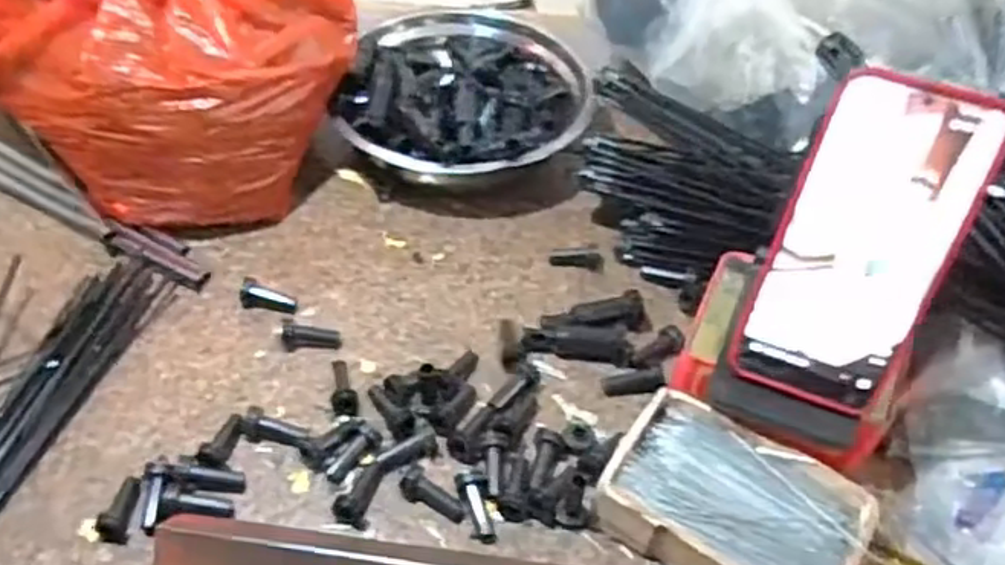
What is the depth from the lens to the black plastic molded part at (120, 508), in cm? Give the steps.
Edges: (129, 476), (110, 544)
True size parallel to the image plane ≈ 4.0 cm
Apparent size = √((129 - 110)² + (544 - 476)²) = 71 px
Focal length ≈ 880 px
Distance from the camera = focal length · true size / apparent size = 880 · 4.0 / 71 = 49.6 cm
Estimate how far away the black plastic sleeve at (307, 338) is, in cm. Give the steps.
Edges: (279, 336), (341, 336)
True size parallel to the image plane ≈ 4.1 cm
Apparent size = 341 - 279 = 62 px
Distance from the camera = focal length · true size / apparent size = 880 · 4.1 / 62 = 58.2 cm
